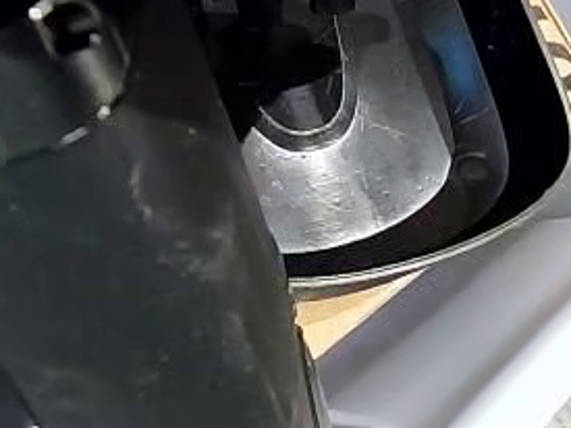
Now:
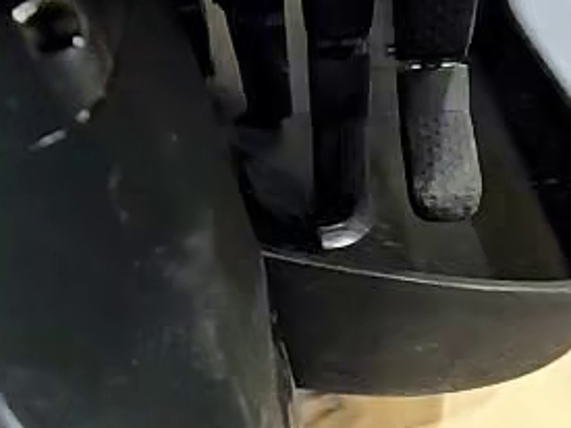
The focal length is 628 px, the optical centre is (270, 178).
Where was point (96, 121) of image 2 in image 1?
on the gripper
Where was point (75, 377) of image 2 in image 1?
on the gripper
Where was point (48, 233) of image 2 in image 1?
on the gripper
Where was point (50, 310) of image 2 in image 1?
on the gripper
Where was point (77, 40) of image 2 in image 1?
on the gripper
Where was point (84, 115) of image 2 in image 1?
on the gripper
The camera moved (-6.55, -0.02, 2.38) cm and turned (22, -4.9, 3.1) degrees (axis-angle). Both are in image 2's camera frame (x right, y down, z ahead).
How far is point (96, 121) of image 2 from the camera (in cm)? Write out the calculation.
In image 1: it moves with the camera, so can't triangulate
Depth ≈ 5.0 cm
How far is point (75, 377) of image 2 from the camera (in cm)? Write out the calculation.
In image 1: it moves with the camera, so can't triangulate
Depth ≈ 6.5 cm
